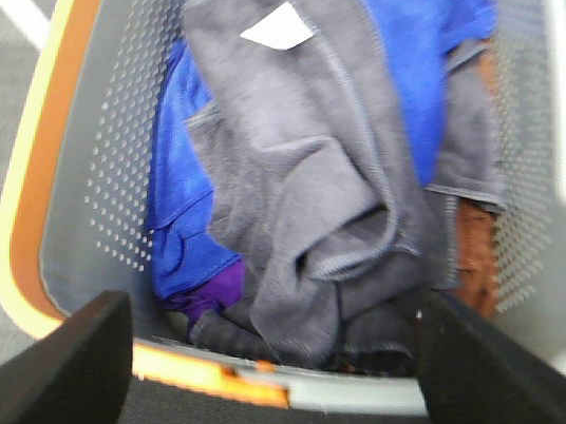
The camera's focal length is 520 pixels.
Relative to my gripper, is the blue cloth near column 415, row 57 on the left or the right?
Right for the blue cloth near column 415, row 57.
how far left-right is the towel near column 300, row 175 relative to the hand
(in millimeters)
I'd say 15 mm to the right.
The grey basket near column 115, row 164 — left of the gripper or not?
Yes
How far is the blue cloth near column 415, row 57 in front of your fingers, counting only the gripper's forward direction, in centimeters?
Close to 29.5 cm.
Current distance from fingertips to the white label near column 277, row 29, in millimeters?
Estimated at 227 mm.
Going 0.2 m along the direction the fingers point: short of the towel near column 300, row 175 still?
No
